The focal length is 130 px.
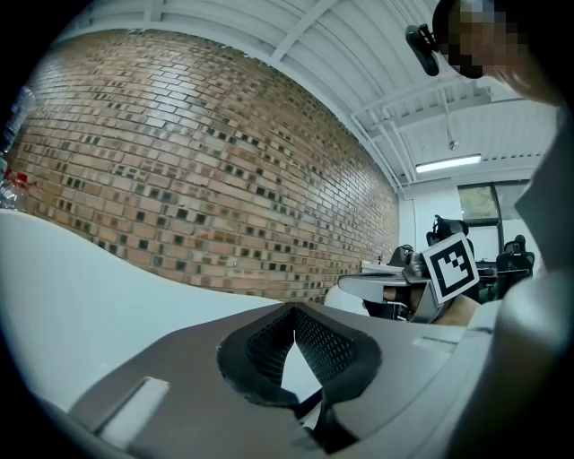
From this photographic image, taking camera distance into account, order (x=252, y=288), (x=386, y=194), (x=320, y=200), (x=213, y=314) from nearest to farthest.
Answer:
(x=213, y=314)
(x=252, y=288)
(x=320, y=200)
(x=386, y=194)

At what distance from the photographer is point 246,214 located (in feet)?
2.293

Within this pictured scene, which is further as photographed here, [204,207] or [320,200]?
[320,200]

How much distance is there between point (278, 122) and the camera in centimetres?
82.5

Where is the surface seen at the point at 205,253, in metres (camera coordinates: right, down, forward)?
(-0.397, 0.109, 0.581)

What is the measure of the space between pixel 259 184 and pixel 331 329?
779mm

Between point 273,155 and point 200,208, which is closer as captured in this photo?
point 200,208

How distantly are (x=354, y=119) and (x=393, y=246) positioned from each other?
2.202m

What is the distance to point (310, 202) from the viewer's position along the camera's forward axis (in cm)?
96.9

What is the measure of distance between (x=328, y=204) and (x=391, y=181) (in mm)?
2373

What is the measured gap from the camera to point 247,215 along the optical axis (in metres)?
0.706

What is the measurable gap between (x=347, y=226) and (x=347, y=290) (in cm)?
114.9

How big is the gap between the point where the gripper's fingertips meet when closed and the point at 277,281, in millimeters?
740

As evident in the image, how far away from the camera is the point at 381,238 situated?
5.835ft

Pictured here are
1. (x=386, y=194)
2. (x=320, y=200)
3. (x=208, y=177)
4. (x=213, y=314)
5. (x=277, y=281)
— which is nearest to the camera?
(x=213, y=314)

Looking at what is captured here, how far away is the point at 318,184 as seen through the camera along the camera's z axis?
3.366ft

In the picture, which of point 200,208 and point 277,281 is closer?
point 200,208

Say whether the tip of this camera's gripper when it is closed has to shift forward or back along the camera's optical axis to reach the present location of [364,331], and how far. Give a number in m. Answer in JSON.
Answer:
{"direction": "back", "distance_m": 0.051}

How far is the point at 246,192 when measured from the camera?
27.57 inches

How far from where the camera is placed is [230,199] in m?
0.654

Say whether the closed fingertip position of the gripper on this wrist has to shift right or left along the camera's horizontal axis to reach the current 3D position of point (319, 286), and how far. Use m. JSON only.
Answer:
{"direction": "right", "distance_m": 0.232}

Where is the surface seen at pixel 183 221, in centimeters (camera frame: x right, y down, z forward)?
(-48.4, -4.0, 52.7)

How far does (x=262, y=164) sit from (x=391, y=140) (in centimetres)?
217.5

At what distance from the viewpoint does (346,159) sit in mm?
1312

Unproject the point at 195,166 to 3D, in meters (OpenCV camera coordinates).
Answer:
(-0.462, -0.316, 0.549)

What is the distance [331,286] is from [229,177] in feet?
3.623

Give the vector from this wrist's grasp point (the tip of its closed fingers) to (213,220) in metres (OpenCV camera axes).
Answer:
(-0.377, -0.104, 0.494)
